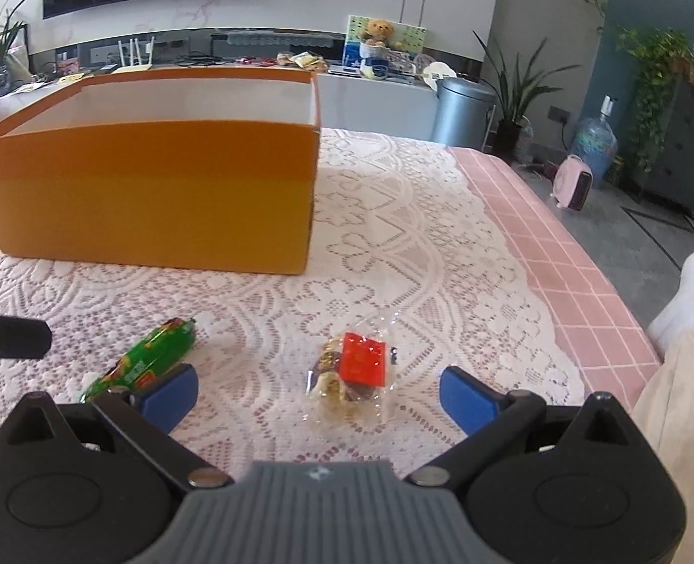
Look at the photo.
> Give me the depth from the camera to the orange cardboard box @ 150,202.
229 millimetres
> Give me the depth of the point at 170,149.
207 millimetres
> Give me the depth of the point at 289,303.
263 millimetres
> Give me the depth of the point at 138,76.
342 millimetres
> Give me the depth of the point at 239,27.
1512 millimetres
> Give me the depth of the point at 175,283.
259 millimetres
